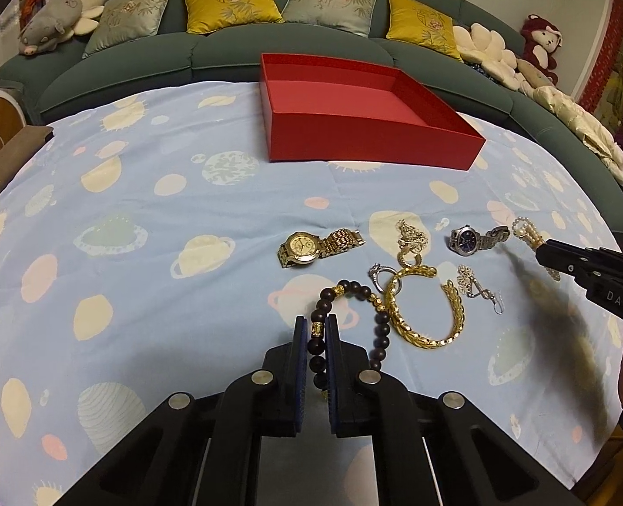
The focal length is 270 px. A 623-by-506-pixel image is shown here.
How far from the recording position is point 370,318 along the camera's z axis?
156 mm

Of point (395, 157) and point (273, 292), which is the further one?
point (395, 157)

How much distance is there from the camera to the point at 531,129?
2.664 feet

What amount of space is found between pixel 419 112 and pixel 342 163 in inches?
8.52

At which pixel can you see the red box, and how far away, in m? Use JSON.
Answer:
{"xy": [360, 140], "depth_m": 0.229}

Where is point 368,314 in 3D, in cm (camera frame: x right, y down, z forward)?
(3.4, 3.7, 15.8)

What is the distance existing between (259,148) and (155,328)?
0.617 feet

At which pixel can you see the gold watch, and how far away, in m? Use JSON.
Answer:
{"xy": [304, 249], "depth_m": 0.168}

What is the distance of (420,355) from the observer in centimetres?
14.5

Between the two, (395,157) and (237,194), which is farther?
(395,157)

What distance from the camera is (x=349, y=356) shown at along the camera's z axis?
0.09m

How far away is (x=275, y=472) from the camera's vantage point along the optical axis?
0.10 m

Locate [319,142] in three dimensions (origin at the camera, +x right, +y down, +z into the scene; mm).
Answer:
(6, -98, 224)

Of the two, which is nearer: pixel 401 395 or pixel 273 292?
pixel 401 395

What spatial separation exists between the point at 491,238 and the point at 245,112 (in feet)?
0.99

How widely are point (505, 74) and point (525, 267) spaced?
61.04 inches

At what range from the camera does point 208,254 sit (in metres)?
0.17

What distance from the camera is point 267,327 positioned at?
0.14m

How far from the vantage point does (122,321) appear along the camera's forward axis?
0.427 ft

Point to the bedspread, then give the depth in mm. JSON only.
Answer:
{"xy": [152, 236], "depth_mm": 170}

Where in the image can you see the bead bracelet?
(360, 293)

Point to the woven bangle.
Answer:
(421,314)
